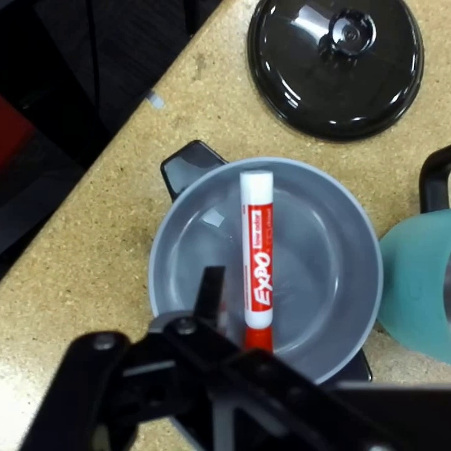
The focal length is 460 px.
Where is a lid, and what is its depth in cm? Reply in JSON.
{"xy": [336, 51], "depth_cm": 29.1}
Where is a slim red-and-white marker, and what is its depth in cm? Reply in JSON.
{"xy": [255, 179], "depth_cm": 23.9}
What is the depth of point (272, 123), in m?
0.31
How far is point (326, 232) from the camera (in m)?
0.30
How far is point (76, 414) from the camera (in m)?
0.09
